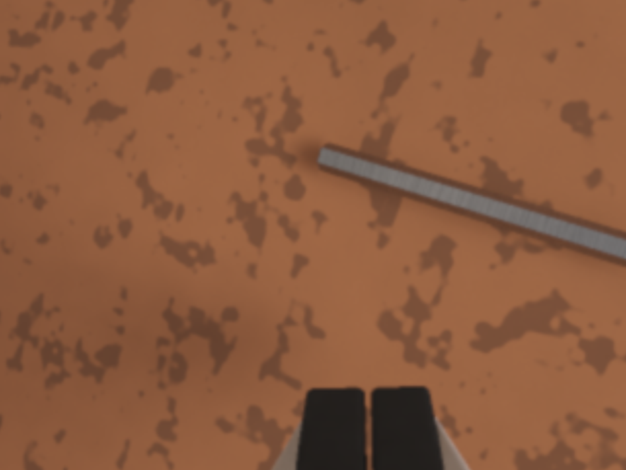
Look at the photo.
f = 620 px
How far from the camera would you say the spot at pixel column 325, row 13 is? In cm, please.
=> about 11.8 cm
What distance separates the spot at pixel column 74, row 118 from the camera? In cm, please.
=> about 14.1 cm
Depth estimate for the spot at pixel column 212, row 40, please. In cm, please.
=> about 12.8 cm
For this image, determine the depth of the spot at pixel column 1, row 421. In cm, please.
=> about 14.8 cm
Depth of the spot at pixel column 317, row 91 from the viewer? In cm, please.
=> about 11.9 cm
